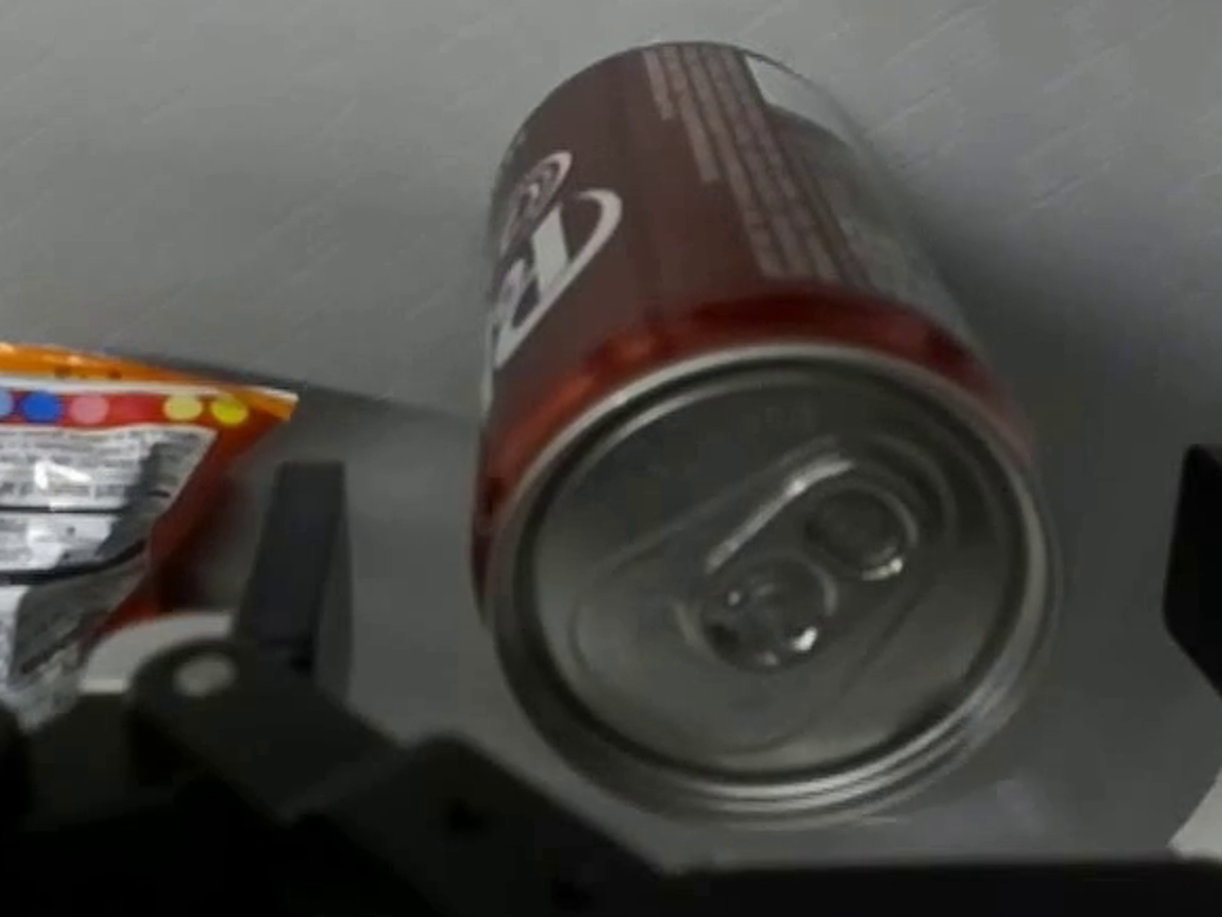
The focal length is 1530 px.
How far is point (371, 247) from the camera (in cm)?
24.4
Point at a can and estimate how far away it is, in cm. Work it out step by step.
Position in the image: (762, 556)
Edges: (482, 434), (1025, 434)
Apparent size = 1025 - 482 = 543 px
True size ≈ 5.0 cm
Distance = focal length * true size / apparent size = 1530 * 5.0 / 543 = 14.1 cm
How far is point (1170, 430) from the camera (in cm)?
25.2
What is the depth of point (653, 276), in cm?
14.9
